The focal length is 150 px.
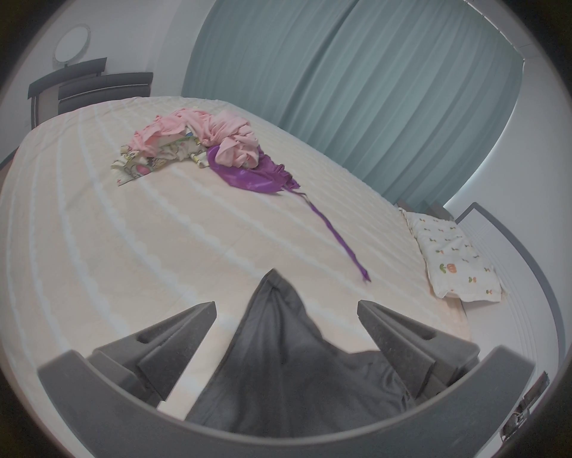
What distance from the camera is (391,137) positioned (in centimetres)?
95.8

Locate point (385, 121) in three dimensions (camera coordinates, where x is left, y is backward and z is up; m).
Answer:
(-0.773, -0.913, 0.833)

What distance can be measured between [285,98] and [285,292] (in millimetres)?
1520

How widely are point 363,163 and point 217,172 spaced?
4.079ft

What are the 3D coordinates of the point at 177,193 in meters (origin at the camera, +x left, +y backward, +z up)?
(0.188, -0.232, 0.061)

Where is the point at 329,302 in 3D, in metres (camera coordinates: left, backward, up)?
(-0.068, -0.220, -0.113)

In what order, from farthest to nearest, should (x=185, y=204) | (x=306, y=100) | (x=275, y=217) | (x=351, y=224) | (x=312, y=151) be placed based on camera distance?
(x=306, y=100), (x=312, y=151), (x=351, y=224), (x=275, y=217), (x=185, y=204)

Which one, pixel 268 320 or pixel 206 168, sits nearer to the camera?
pixel 268 320

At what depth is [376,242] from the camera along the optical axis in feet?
1.391

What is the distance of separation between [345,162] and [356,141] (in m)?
0.205

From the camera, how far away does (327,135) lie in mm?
1166

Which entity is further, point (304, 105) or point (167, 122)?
point (304, 105)

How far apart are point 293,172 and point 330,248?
306 mm

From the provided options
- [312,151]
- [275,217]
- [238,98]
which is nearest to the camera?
[275,217]

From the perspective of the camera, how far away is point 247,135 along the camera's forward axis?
0.301 m

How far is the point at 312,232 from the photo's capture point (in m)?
0.319

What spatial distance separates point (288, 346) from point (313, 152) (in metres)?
0.955

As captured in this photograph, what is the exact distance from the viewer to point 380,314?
6.8 cm

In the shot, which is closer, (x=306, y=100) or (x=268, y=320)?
(x=268, y=320)

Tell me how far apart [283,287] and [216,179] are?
25.5 cm

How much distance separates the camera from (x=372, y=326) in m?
0.071

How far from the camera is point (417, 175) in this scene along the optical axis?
3.340ft

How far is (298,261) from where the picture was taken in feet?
0.821
